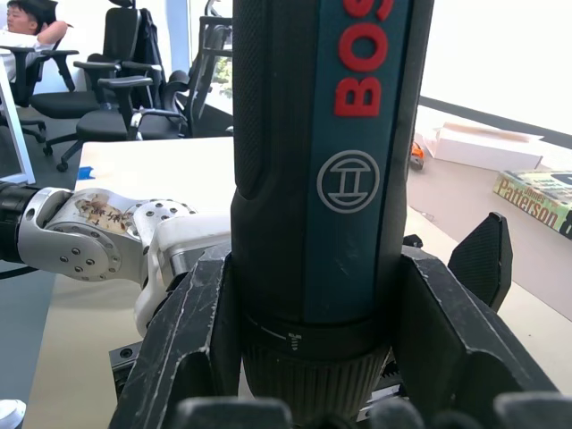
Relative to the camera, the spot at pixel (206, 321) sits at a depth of 6.1 centimetres.
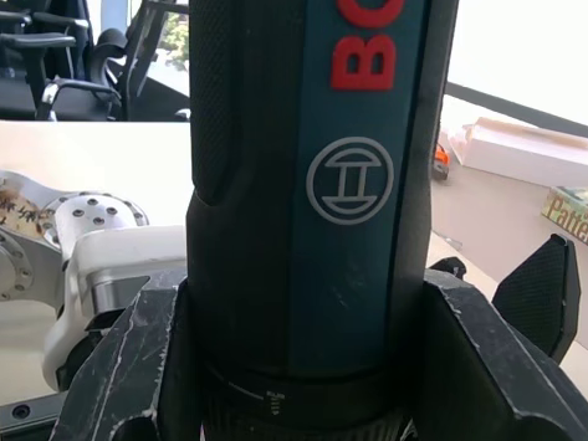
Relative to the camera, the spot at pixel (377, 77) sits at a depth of 6.1 centimetres.
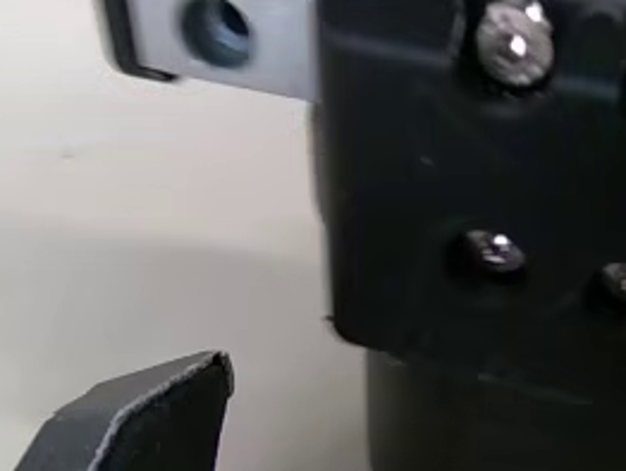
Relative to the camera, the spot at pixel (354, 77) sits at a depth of 6.6 centimetres.
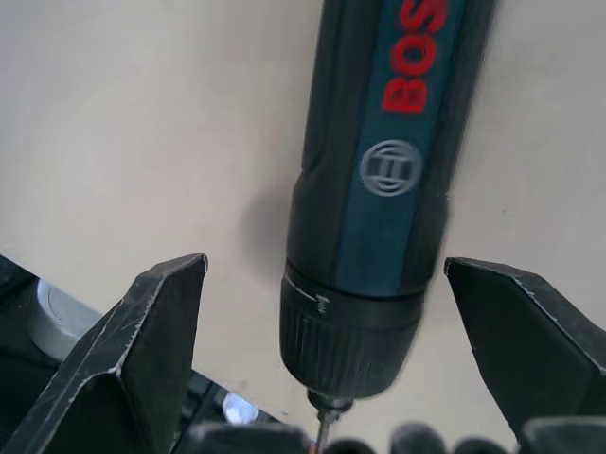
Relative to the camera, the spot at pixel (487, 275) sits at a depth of 8.6 centimetres.
